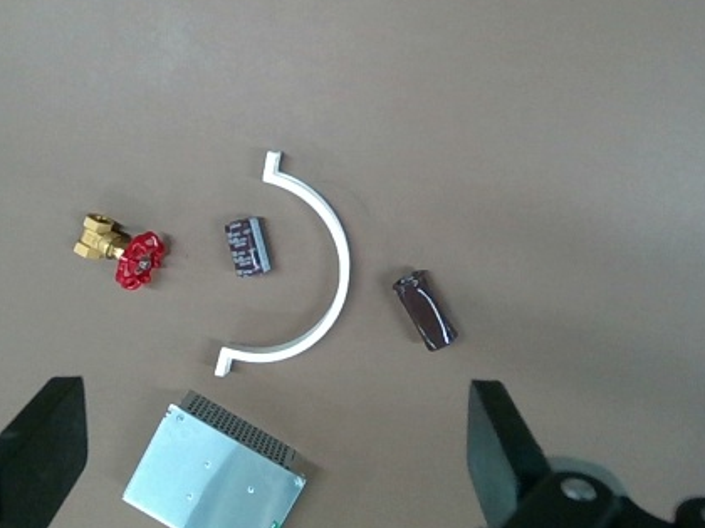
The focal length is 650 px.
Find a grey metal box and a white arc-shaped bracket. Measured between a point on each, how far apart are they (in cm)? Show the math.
Grey metal box: at (214, 476), depth ≈ 54.1 cm
White arc-shaped bracket: at (284, 351), depth ≈ 54.5 cm
Gap in the image plane ≈ 12.0 cm
Depth gap = 54.5 - 54.1 = 0.4 cm
Straight-line distance = √(gap in the image plane² + depth gap²) = √(12.0² + 0.4²) = 12.0 cm
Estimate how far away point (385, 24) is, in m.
0.55
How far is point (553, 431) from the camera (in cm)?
55.2
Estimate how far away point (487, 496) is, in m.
0.13
